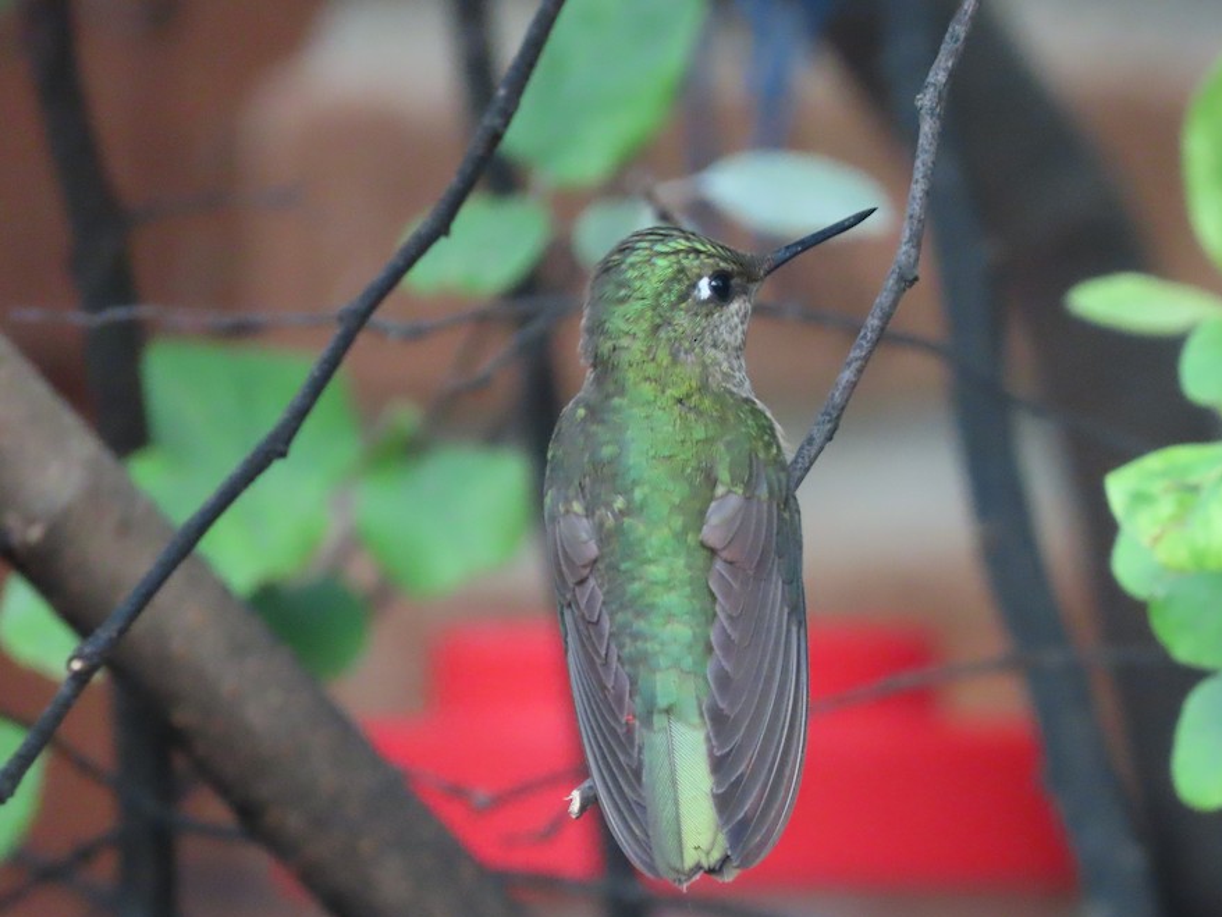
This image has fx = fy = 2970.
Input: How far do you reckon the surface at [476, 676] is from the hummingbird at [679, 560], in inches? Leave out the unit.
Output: 6.0
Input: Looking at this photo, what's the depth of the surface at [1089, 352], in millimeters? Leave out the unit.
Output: 613
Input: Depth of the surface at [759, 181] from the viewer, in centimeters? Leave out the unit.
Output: 46.8
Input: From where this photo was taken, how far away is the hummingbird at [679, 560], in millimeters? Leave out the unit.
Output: 429
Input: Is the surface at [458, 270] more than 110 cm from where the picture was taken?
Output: no
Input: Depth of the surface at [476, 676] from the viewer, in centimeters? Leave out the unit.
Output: 57.3
